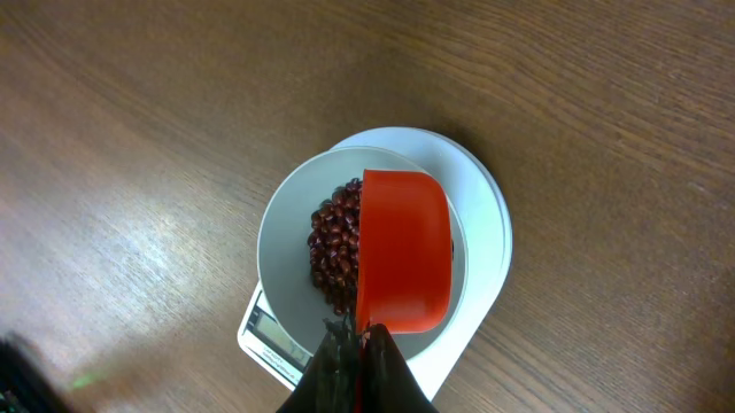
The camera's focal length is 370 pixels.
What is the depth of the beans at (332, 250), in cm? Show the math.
Physical size ≈ 7.4 cm
Endpoints: (331, 304), (334, 190)
Size in pixels = √((334 - 331)² + (304 - 190)²) = 114 px
Depth = focal length · physical size / size in pixels = 370 · 7.4 / 114 = 24.0 cm
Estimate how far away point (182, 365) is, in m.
0.34
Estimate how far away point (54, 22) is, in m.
0.41
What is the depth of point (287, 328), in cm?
21.2
